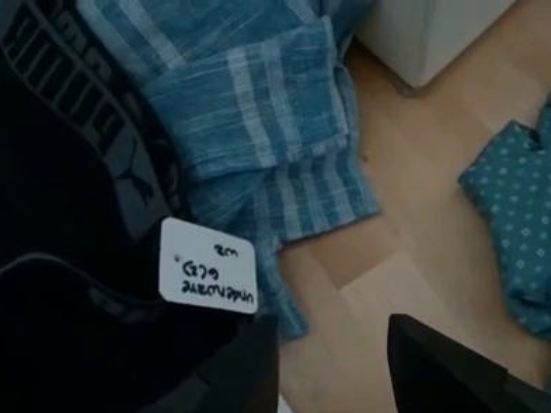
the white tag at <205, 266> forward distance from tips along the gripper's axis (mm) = 81
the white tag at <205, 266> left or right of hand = left
